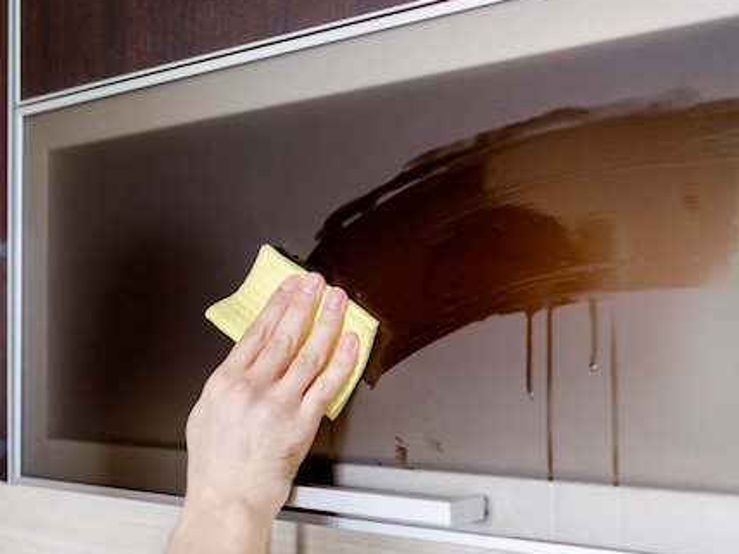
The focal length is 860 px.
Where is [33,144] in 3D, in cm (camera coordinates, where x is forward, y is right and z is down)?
(84, -32, -13)

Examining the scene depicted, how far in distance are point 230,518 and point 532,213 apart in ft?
1.01

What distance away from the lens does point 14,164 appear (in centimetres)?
86

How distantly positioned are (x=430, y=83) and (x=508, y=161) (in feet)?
0.27

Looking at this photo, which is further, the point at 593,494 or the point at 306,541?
the point at 306,541

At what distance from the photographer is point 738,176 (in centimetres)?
46

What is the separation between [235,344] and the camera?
26.3 inches

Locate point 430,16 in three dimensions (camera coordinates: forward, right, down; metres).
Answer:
(0.57, 0.04, -0.17)

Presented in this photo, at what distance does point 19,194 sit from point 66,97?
0.38ft

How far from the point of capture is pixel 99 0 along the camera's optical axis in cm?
79

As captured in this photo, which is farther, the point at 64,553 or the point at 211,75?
the point at 64,553

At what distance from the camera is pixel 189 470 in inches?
26.2

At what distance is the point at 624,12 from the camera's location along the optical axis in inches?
19.5

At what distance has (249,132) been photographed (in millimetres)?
679

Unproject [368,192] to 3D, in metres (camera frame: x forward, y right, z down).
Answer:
(0.61, 0.00, -0.06)

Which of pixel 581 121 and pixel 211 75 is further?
pixel 211 75

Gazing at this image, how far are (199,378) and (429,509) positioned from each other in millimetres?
248

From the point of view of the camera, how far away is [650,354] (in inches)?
18.9

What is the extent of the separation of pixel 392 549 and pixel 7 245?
1.61ft

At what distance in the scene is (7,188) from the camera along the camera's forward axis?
87 centimetres

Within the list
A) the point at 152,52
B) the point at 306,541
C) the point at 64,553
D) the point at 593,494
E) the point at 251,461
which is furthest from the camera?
the point at 64,553

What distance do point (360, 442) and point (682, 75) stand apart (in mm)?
324

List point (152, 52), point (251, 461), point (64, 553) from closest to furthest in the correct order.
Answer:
point (251, 461) < point (152, 52) < point (64, 553)
